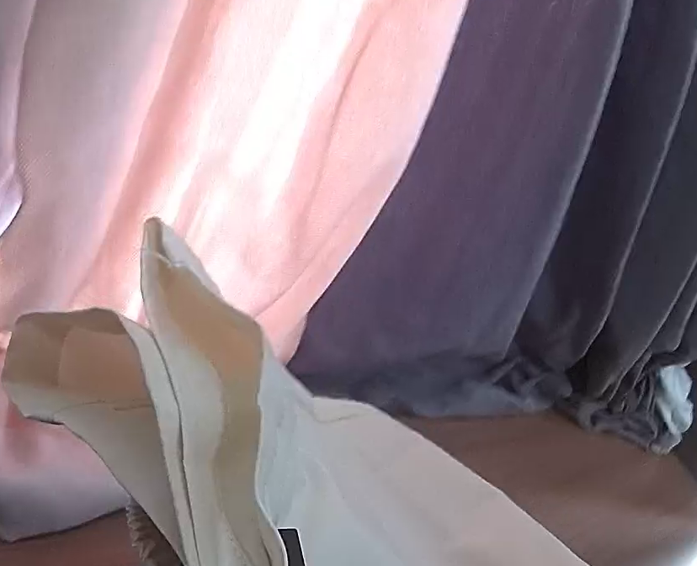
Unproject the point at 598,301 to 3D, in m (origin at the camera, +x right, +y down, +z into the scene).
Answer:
(0.330, 0.006, 0.624)

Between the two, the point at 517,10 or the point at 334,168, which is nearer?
the point at 334,168

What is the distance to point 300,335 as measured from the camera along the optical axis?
0.477 metres

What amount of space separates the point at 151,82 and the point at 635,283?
2.113ft

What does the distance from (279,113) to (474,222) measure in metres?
0.225

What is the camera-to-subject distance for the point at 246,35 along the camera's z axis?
276 mm

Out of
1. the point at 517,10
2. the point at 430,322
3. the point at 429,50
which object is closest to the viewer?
the point at 429,50

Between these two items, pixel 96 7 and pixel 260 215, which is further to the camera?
pixel 260 215

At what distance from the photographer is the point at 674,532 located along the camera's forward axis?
0.606 meters

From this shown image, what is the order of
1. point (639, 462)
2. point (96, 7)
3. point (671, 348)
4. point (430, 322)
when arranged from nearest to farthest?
point (96, 7) → point (430, 322) → point (671, 348) → point (639, 462)

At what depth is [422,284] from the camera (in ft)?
1.583

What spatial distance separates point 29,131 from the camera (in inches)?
6.81

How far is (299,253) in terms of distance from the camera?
32.2 centimetres

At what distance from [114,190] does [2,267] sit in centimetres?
7.5

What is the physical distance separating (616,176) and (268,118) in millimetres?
426

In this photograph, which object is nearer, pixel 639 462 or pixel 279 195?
pixel 279 195

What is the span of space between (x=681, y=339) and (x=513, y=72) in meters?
0.527

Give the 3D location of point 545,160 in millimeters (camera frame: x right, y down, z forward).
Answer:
(175, -115, 426)

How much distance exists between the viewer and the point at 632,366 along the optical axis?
0.713m

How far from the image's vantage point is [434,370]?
62.8cm

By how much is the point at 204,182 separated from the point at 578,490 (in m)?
0.599

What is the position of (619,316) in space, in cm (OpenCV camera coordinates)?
(39.0, 2.4, 66.8)

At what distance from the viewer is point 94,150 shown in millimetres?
209
